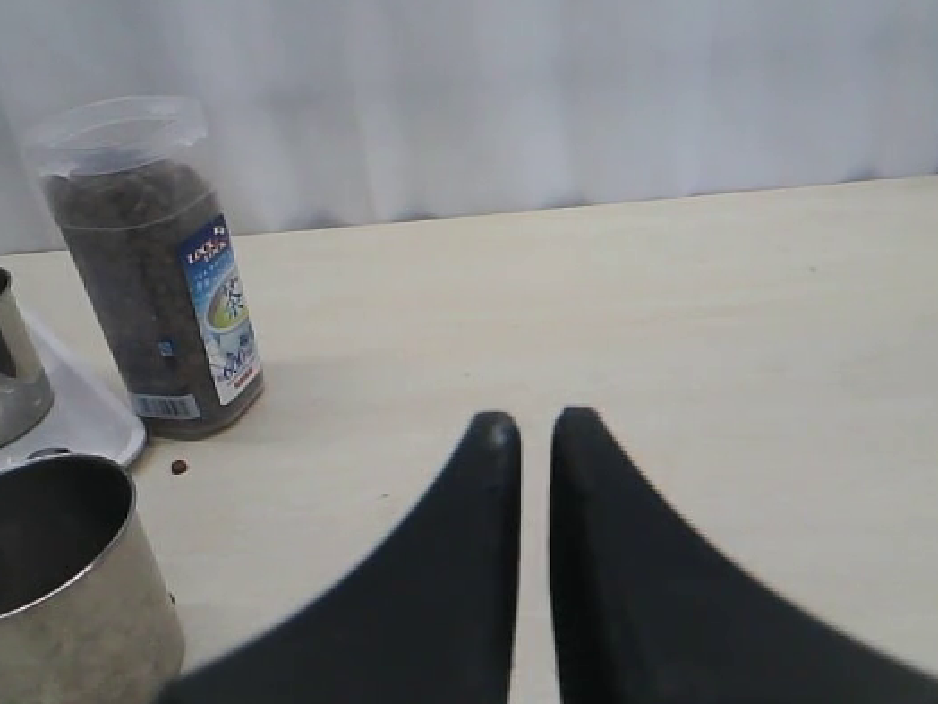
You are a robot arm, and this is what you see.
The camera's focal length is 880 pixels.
Judging from the image, the container at pixel column 119, row 163 is about 178 mm long.
The vector from the steel mug at pixel column 59, row 638 to the container at pixel column 119, row 163 has a length of 207 mm.
Measured from the camera, the container at pixel column 119, row 163 is 405 mm away.
